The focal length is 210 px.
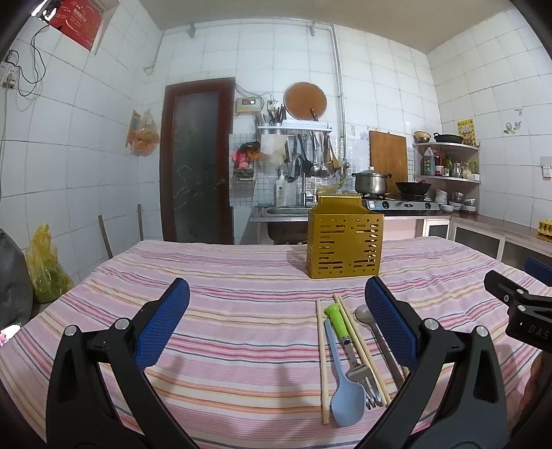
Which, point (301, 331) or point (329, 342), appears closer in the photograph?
point (329, 342)

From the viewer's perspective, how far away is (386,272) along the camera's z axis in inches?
15.92

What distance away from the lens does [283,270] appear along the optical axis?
1.437 ft

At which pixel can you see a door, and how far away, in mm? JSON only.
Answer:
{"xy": [197, 162], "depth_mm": 1645}

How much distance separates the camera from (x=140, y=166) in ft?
5.195

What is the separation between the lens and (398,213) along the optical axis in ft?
4.071

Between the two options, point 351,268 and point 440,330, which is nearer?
point 440,330

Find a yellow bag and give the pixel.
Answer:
[45,266]

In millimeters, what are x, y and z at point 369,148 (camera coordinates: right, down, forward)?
(835, -639, 1696)

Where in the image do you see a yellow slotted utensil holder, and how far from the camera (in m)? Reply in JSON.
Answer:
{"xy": [345, 242], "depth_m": 0.398}

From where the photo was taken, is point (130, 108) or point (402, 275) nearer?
point (402, 275)

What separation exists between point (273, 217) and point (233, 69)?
4.582 ft

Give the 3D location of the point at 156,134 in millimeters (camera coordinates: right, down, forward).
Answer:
(-1026, -740, 1523)

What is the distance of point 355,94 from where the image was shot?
5.279 ft

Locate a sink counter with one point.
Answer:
(279, 214)

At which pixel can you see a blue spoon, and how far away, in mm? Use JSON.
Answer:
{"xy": [345, 394], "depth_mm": 139}

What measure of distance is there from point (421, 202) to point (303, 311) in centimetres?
145.6

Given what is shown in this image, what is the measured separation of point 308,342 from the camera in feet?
0.733

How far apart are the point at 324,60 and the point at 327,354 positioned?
214.5 centimetres

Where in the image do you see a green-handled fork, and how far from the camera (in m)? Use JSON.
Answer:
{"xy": [345, 335], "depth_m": 0.223}

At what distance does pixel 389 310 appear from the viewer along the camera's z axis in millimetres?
76

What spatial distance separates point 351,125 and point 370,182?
651mm

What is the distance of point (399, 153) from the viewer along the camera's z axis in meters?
1.703
